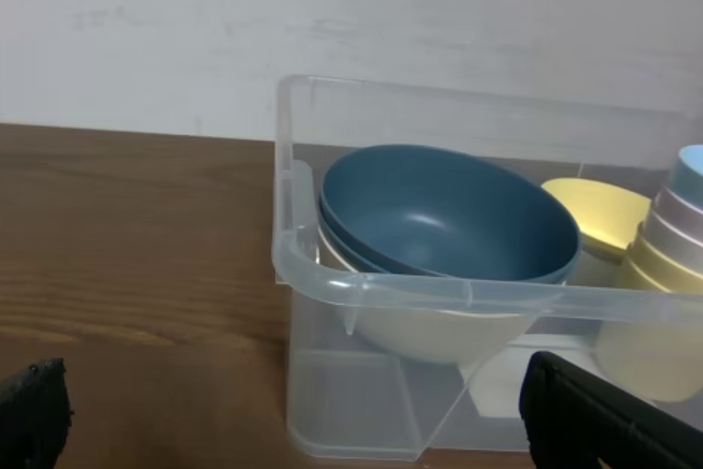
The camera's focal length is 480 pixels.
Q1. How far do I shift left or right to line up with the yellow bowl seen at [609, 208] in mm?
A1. Right: 284mm

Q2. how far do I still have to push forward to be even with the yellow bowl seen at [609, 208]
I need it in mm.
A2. Roughly 301mm

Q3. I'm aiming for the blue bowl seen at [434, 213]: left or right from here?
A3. Right

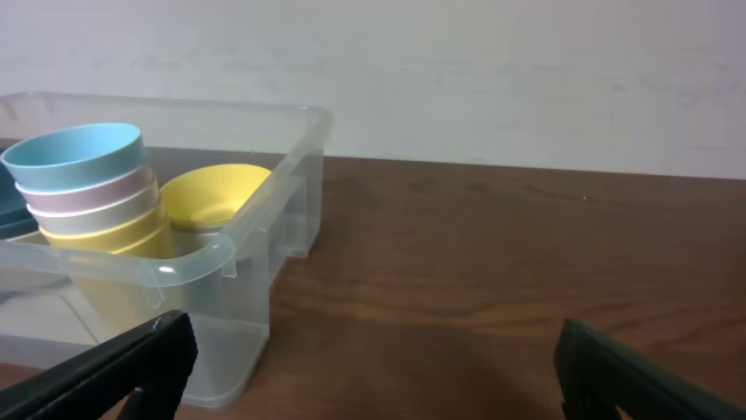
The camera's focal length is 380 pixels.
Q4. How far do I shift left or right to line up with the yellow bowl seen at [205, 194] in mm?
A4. Left: 171mm

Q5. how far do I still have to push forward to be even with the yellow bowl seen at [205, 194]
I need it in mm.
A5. Roughly 288mm

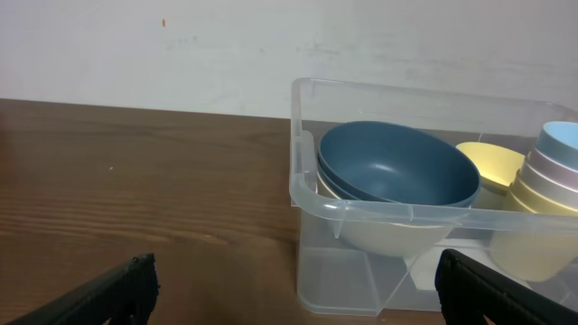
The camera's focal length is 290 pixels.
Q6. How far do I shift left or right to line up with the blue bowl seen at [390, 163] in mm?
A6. Right: 129mm

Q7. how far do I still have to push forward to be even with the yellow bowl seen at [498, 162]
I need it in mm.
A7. Roughly 295mm

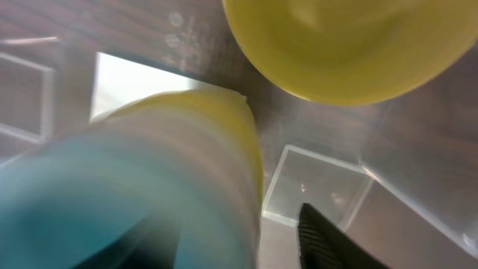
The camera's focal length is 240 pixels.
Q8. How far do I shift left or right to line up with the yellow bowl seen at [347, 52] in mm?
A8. Right: 72mm

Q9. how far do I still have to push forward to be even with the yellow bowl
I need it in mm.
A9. Roughly 95mm

